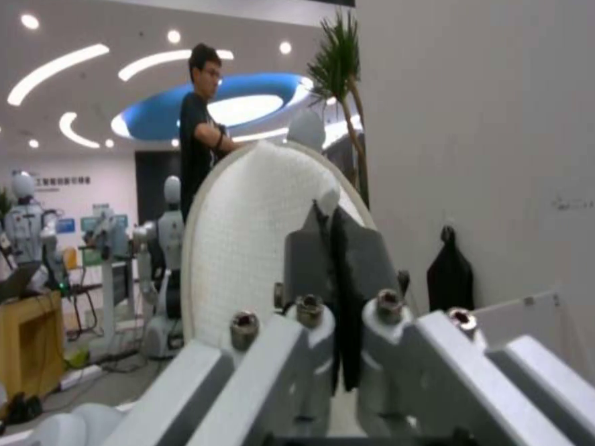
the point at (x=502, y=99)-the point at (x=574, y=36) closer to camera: point at (x=574, y=36)
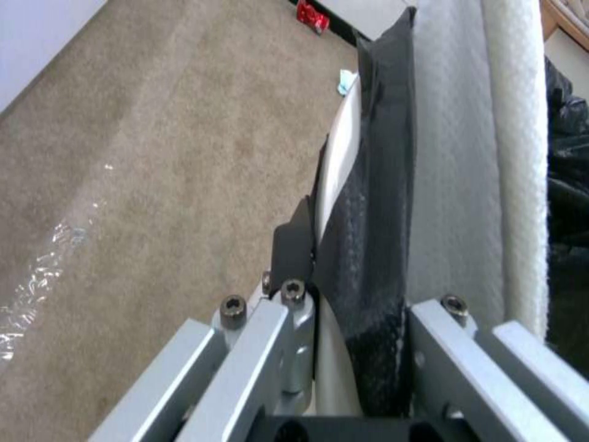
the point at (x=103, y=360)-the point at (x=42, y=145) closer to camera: point at (x=103, y=360)
